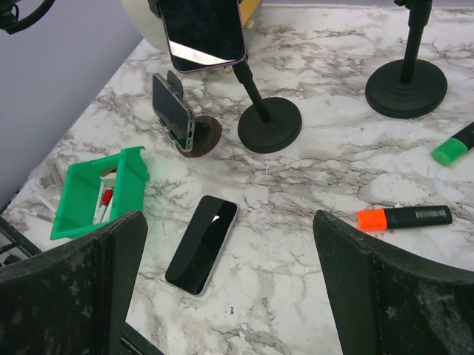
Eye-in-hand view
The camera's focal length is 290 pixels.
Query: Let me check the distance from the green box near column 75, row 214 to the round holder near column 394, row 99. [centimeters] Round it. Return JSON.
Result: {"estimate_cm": 55}
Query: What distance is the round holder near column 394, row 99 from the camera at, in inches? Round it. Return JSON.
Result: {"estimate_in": 17}
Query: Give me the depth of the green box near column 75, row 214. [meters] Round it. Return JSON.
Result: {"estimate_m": 0.49}
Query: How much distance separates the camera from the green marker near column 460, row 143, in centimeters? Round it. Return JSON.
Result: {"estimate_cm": 38}
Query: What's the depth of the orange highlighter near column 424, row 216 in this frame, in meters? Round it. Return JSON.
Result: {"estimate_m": 0.35}
